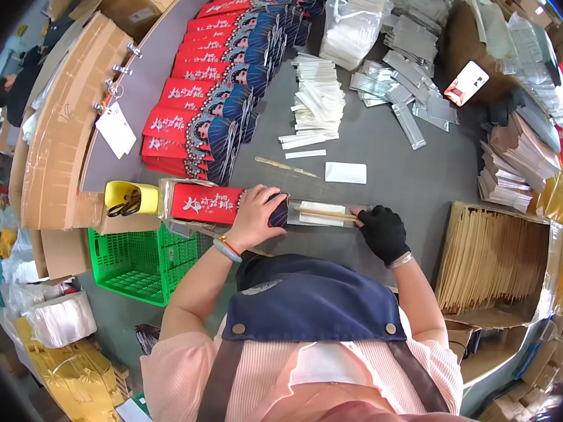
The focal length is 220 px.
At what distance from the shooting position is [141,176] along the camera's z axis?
1.721 feet

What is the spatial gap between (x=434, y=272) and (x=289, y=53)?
2.261 feet

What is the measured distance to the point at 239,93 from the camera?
0.439 m

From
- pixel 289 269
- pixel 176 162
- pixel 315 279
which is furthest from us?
pixel 176 162

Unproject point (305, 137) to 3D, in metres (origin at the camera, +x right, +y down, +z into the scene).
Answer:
(0.053, -0.165, 0.468)

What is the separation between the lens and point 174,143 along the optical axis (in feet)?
1.495

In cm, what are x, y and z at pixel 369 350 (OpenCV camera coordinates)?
(9.6, 15.5, 18.7)

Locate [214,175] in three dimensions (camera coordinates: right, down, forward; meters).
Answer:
(-0.151, -0.079, 0.467)

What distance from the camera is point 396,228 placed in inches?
15.34

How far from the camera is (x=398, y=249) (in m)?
0.363

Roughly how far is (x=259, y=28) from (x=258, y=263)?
1.851ft

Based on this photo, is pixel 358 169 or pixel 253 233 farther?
pixel 358 169

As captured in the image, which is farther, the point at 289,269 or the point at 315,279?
the point at 289,269

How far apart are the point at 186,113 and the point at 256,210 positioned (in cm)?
29.9

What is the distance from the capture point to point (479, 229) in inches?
13.78

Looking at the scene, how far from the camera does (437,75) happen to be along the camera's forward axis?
0.384 meters

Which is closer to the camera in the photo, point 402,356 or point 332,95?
point 402,356

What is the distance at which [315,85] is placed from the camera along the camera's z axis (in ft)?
1.402

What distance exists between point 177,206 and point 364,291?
436 mm

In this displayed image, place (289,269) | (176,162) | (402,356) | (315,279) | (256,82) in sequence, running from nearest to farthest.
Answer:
(402,356)
(315,279)
(289,269)
(256,82)
(176,162)

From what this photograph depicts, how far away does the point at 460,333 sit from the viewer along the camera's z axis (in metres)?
0.399

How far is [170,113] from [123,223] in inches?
13.91

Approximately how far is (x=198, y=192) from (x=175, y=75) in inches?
13.48
